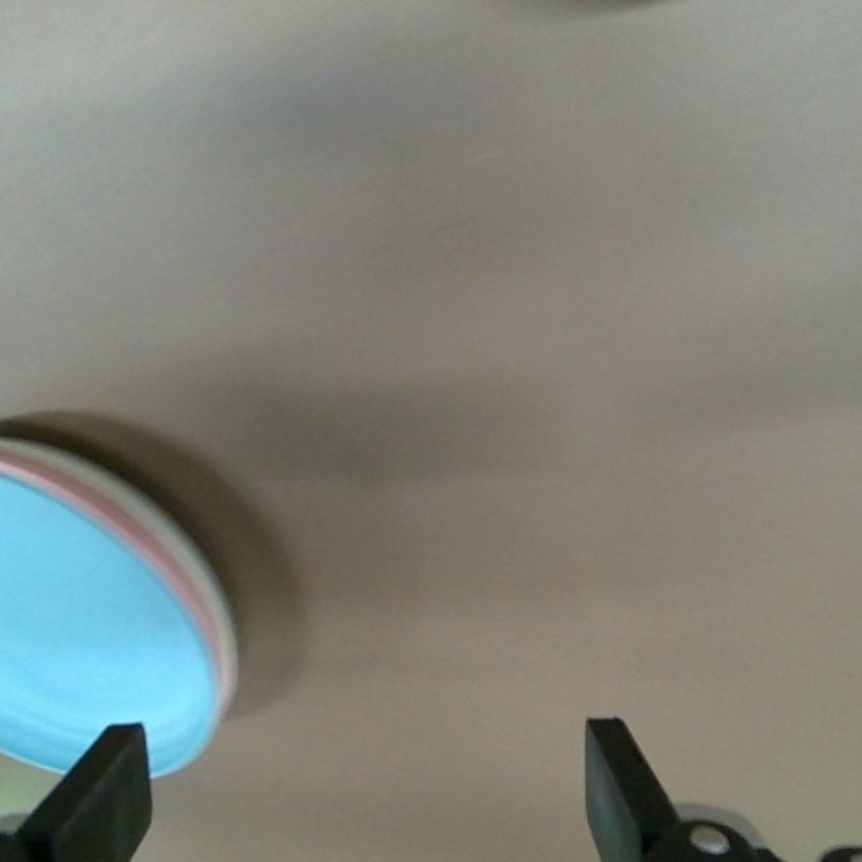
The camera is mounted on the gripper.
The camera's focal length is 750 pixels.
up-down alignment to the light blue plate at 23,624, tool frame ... down: 2 in
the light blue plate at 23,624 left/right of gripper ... left
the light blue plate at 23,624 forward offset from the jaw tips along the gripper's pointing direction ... 8 in
